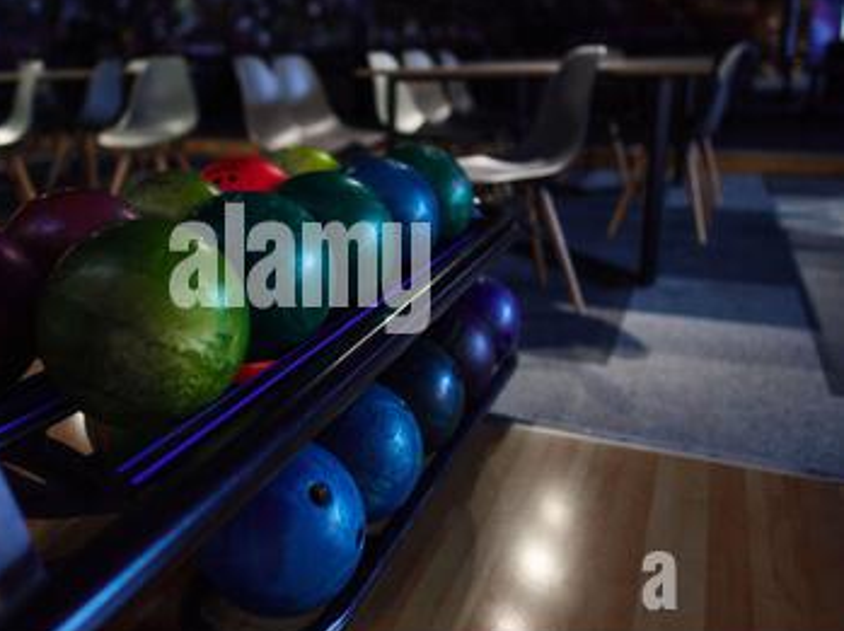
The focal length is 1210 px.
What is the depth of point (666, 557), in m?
1.869
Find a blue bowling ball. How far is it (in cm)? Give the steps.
Location: (291, 540)
Edges: (233, 600), (351, 477)
Size in pixels = sqrt((351 - 233)**2 + (600 - 477)**2) = 170 px
True size ~ 22.2 cm
Distance = focal length * true size / size in pixels = 1210 * 22.2 / 170 = 158.0 cm
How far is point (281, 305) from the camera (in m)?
1.467
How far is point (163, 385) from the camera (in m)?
1.286
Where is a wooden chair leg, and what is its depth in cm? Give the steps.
Location: (562, 250)
Edges: (540, 187), (581, 313)
Size in pixels = sqrt((581 - 540)**2 + (313 - 187)**2) = 133 px
True size ~ 35.8 cm
Distance = focal length * true size / size in pixels = 1210 * 35.8 / 133 = 325.7 cm
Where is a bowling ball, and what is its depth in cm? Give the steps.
Location: (139, 327)
Edges: (47, 284), (235, 371)
Size in pixels = sqrt((235 - 47)**2 + (371 - 284)**2) = 207 px
True size ~ 22.2 cm
Distance = focal length * true size / size in pixels = 1210 * 22.2 / 207 = 129.8 cm
